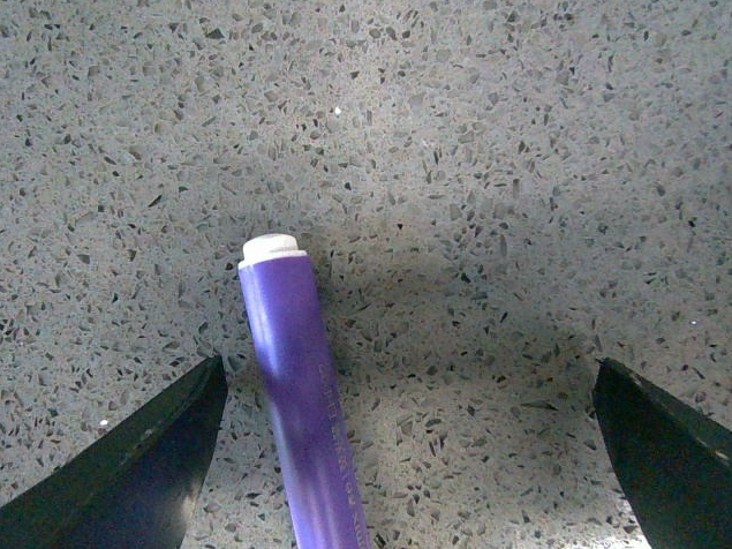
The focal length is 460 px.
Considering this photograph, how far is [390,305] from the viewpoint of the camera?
10.5 centimetres

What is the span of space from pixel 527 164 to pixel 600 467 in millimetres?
71

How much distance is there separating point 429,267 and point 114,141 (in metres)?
0.080

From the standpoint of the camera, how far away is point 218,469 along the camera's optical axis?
0.338 ft

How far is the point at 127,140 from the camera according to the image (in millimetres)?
109

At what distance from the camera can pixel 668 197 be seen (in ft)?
0.349

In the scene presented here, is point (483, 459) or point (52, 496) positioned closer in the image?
point (52, 496)

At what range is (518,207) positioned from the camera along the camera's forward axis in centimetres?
10.6

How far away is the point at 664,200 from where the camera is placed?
0.106 metres

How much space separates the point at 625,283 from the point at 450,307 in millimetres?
41

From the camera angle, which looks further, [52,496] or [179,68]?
[179,68]

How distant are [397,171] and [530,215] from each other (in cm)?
3.2

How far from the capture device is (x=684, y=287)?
0.344ft

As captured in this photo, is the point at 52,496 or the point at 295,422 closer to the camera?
the point at 52,496

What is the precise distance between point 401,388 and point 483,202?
4.7cm

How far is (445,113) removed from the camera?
10.8cm

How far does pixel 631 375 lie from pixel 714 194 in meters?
0.049

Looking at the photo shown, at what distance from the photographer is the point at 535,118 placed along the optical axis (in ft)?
0.354

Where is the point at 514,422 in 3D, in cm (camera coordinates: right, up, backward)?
(3.4, -3.3, -10.3)

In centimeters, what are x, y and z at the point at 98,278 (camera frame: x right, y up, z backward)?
(-6.3, -0.1, -10.7)

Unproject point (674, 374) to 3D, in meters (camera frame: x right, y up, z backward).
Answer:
(0.070, -0.023, -0.103)
